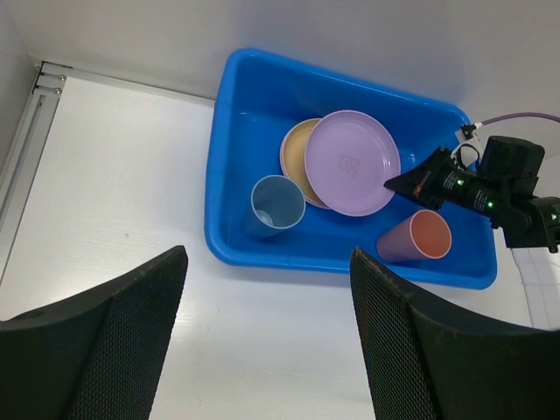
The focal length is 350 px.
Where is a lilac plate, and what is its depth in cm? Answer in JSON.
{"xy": [351, 152], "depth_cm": 66.3}
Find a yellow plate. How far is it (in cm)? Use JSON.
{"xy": [292, 150], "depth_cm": 69.5}
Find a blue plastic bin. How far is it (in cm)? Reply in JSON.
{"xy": [269, 92], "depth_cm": 65.7}
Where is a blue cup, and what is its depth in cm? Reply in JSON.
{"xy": [276, 206], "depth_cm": 60.2}
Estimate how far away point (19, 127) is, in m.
0.578
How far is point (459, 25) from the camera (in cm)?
53.4
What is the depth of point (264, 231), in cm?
54.9
